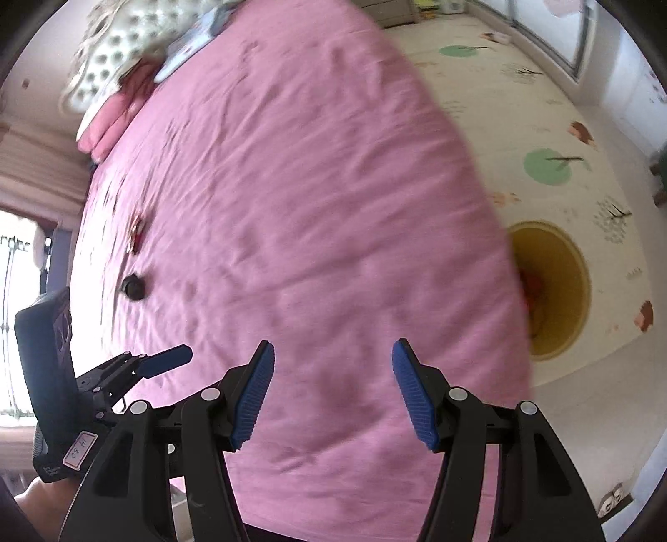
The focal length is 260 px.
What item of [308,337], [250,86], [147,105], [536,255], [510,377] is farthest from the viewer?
[147,105]

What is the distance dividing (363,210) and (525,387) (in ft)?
0.844

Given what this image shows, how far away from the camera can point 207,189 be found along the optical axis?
39.0cm

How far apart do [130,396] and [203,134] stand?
64.8cm

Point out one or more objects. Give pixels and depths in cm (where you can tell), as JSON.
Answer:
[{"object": "pink bedspread", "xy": [292, 188], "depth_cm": 31.4}, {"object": "red-and-white wrapper", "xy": [136, 232], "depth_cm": 48.1}, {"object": "tufted headboard", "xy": [121, 54]}, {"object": "yellow bin", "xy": [571, 292]}, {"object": "patterned play mat", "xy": [542, 104]}]

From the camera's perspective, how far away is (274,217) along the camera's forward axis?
1.038 feet

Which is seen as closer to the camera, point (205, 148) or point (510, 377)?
point (510, 377)

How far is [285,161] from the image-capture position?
1.075ft

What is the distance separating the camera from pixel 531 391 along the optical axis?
0.619 ft

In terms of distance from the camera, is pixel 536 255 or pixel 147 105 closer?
pixel 536 255

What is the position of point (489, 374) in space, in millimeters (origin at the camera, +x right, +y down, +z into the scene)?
(147, 88, 194)

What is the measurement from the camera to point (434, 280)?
23.4cm

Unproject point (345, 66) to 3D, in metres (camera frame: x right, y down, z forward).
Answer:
(0.023, -0.360, 0.321)

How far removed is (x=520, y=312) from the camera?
0.206 meters

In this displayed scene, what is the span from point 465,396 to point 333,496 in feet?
0.831

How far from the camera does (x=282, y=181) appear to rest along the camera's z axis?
1.061 ft

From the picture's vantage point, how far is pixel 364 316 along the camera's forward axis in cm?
25.2

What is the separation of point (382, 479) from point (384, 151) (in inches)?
14.57
